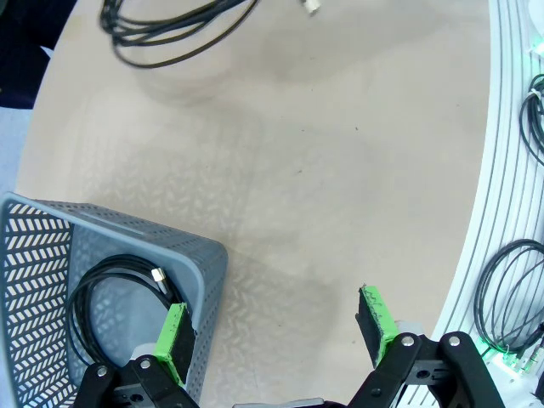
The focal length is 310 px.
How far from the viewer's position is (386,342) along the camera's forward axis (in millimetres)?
96

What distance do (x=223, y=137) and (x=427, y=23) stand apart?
29.2 centimetres

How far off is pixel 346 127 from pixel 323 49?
0.094 metres

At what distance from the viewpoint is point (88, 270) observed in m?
0.323

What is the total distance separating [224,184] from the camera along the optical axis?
1.057 ft

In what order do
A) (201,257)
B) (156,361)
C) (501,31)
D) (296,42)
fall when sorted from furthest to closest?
(501,31) > (296,42) > (201,257) > (156,361)

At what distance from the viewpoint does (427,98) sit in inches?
12.06

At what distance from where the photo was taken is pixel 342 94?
31.2 centimetres

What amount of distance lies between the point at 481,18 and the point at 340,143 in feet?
0.965

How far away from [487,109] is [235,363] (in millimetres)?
437

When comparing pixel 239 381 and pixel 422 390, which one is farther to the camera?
pixel 422 390

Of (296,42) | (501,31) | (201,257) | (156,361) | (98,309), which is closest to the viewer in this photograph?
(156,361)

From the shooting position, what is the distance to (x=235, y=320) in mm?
328

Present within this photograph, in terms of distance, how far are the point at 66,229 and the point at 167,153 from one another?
6.36 inches

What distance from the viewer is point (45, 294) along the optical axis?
29.0cm

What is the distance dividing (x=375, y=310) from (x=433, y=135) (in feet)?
0.892

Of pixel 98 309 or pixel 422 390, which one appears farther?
pixel 422 390

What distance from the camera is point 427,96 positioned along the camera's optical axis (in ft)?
1.005

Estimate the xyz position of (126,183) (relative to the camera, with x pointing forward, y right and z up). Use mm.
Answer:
(328, -168, 29)

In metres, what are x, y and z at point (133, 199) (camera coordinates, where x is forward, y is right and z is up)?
(0.328, -0.157, 0.010)

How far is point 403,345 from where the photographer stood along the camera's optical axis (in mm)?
88

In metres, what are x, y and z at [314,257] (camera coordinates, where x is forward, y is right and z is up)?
(0.320, 0.046, -0.052)
